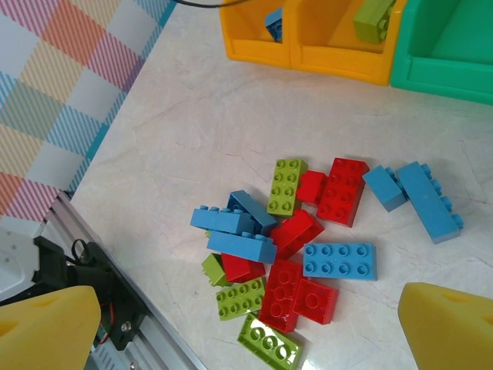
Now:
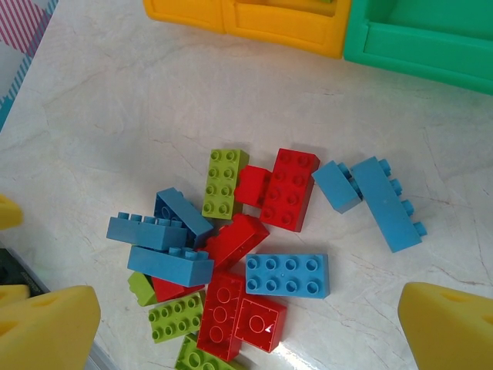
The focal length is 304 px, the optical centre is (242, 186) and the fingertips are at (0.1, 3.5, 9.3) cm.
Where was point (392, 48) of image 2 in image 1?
[431, 76]
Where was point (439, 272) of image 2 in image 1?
[477, 262]
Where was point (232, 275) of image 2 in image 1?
[291, 262]
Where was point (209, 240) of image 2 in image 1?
[273, 231]
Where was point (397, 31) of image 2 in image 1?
[435, 63]
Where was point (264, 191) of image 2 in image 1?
[321, 192]
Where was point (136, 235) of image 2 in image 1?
[215, 222]
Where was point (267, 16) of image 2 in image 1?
[327, 55]
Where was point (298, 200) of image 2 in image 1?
[350, 198]
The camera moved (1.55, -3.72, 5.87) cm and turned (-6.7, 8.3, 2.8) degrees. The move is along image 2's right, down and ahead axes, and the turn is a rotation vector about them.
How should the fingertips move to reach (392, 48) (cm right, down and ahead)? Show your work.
In image 1: (431, 76)
Lens distortion: small
Corrected for the turn = (431, 76) rotated by (6.7, -8.3, -2.8) degrees = (376, 36)
Disparity in x = 376 - 392 = -16 px
Pixels from centre = 376 - 242 = 134 px
Depth = (focal length * move right - pixels from centre * move ahead) / disparity = (304 * 1.55 - 134 * 5.87) / (-16) = (471.2 - 786.58) / (-16) = -315.38 / (-16) = 19.7 cm
Right of the camera ≈ 9.8 cm
Down from the camera ≈ -9.1 cm
Offset = (right, down, depth) - fingertips = (9.8, -9.1, 19.7) - (0.1, 3.5, 9.3) = (9.7, -12.6, 10.4) cm
Would closing now pinch that exact spot? no
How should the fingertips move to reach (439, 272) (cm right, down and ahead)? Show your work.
In image 1: (477, 262)
Lens distortion: small
Corrected for the turn = (477, 262) rotated by (6.7, -8.3, -2.8) degrees = (412, 211)
Disparity in y = 211 - 272 = -61 px
Pixels from centre = 211 - 186 = 25 px
Depth = (focal length * move down - pixels from centre * move ahead) / disparity = (304 * (-3.72) - 25 * 5.87) / (-61) = (-1130.88 - 146.75) / (-61) = -1277.63 / (-61) = 20.9 cm
Right of the camera ≈ 13.7 cm
Down from the camera ≈ 6.0 cm
Offset = (right, down, depth) - fingertips = (13.7, 6.0, 20.9) - (0.1, 3.5, 9.3) = (13.6, 2.5, 11.6) cm
Would closing now pinch that exact spot? no
